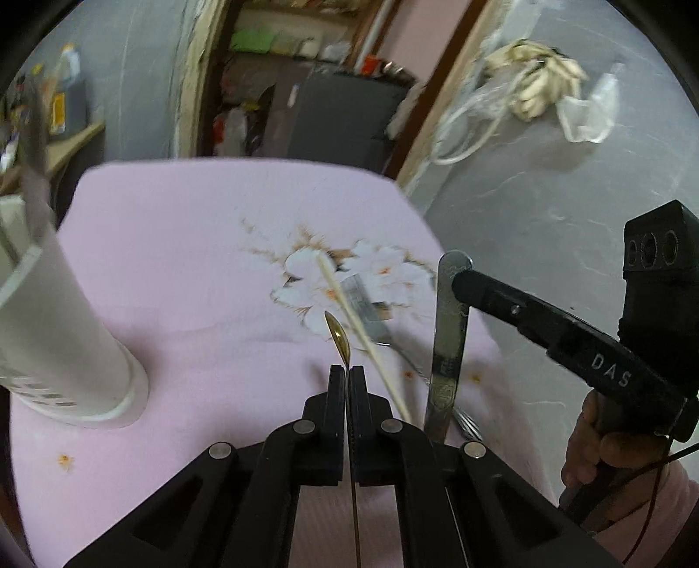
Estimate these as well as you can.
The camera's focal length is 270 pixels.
Where along the depth axis is the spot at pixel (549, 203), counting from the camera?
A. 157.3 centimetres
B. 28.2 centimetres
C. 50.0 centimetres
D. 88.7 centimetres
Answer: C.
How far apart, point to point, are the spot at pixel (471, 349) and the spot at pixel (450, 465)?
A. 20.3 centimetres
B. 35.4 centimetres
C. 108.1 centimetres
D. 61.9 centimetres
Answer: A.
Is it the spot at pixel (403, 97) or the spot at pixel (566, 254) that's closer to the camera?
A. the spot at pixel (566, 254)
B. the spot at pixel (403, 97)
Answer: A.
What's the camera's distance to the spot at pixel (525, 213)?
A. 57.2 centimetres
B. 28.4 centimetres
Answer: A.
What distance is the spot at pixel (450, 465) from the camera at?
A. 3.5 centimetres
B. 1.0 centimetres
C. 6.4 centimetres
D. 1.9 centimetres
Answer: C.
Measure the spot at pixel (525, 213) to the spot at pixel (566, 254), straight line.
A. 16.2 centimetres
B. 23.7 centimetres
C. 34.7 centimetres
Answer: A.
how far away is the spot at pixel (471, 349) from the camera in this shot
A. 14.0 centimetres
B. 8.1 centimetres
C. 4.7 centimetres
D. 24.4 centimetres
Answer: D.
how far is the spot at pixel (549, 203) from the spot at pixel (285, 294) in real life
A. 68.0 centimetres
B. 112.3 centimetres
Answer: A.
